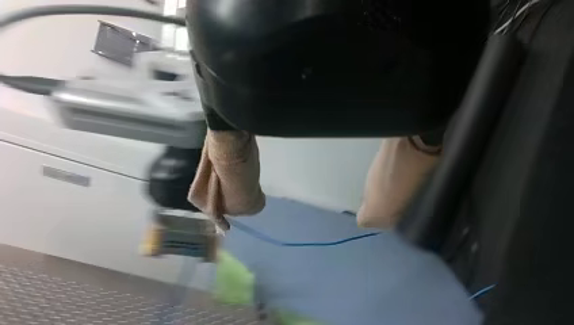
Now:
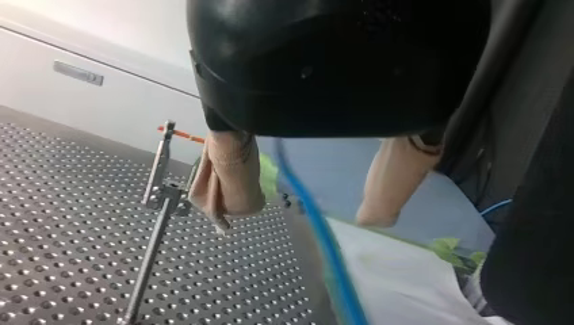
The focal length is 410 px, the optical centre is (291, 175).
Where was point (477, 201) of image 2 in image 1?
[467, 280]
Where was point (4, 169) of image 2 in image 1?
out of view
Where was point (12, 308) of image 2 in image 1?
out of view
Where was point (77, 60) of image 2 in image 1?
[65, 164]
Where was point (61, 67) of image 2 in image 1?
[49, 171]
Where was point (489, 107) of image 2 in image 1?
[471, 184]
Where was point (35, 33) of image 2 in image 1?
[25, 141]
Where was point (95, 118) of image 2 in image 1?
[82, 218]
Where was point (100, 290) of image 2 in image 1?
out of view
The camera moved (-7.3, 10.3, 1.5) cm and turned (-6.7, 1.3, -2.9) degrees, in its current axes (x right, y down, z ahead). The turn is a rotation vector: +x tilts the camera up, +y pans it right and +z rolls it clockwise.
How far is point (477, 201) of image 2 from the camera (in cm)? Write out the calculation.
Same point in image 1: (467, 280)
Lens distortion: small
With the camera's turn undone = (467, 280) rotated by (6.7, -1.3, 2.9) degrees = (448, 238)
Shift in y = 238 - 201 = 37 px
Pixels from centre = 238 - 175 = 63 px
Depth = (focal length × move down - pixels from centre × move ahead) / shift = (410 × 10.3 - 63 × 1.5) / 37 = (4223 - 94.5) / 37 = 4128.5 / 37 = 111.6 cm
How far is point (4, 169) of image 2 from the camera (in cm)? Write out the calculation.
Same point in image 1: out of view, so can't triangulate
Estimated depth ≈ 46.3 cm
